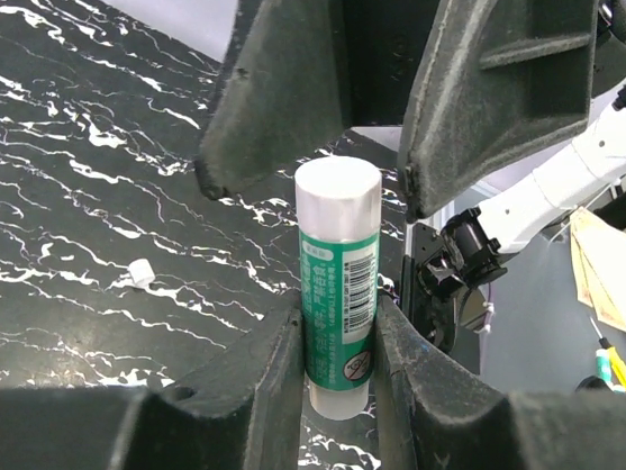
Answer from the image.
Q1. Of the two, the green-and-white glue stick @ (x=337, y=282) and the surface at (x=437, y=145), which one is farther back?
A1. The green-and-white glue stick @ (x=337, y=282).

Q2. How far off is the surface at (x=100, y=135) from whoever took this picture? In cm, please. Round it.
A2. 59cm.

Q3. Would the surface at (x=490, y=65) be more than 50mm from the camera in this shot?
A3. Yes.

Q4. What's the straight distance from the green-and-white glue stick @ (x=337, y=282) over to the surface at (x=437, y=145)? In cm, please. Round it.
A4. 4cm.

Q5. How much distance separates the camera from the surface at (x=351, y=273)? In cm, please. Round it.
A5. 11cm.

